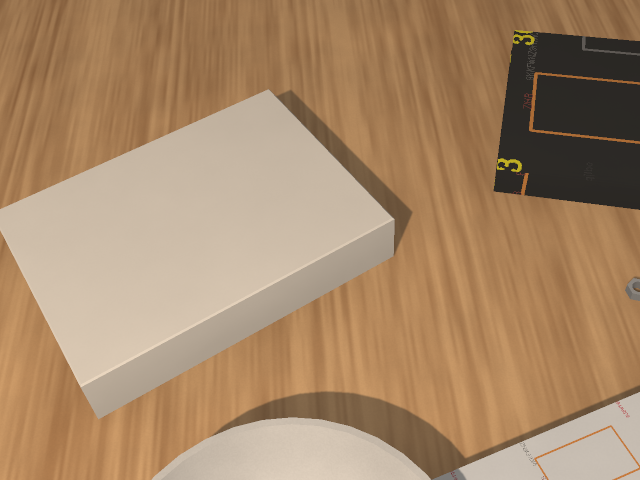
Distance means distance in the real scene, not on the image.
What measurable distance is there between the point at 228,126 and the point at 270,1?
16.8cm

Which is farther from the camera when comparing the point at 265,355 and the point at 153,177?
the point at 153,177

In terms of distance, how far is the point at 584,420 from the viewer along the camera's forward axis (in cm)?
34.5

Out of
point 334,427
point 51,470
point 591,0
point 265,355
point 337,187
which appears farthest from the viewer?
point 591,0

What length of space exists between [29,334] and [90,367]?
0.068m

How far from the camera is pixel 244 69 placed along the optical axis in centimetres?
52.9

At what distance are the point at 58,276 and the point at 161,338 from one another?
66 mm

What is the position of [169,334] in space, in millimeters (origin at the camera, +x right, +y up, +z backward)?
(-67, -42, -361)

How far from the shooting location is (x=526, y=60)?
494mm

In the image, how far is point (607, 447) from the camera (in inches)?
13.24

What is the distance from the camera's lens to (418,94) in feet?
1.653

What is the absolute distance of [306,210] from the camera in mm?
405

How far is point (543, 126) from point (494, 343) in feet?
0.460

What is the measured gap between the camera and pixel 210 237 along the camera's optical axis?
0.397 m

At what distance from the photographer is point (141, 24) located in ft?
1.861

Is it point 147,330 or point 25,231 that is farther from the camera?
point 25,231

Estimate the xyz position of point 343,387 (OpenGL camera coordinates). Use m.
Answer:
(0.011, -0.068, -0.374)
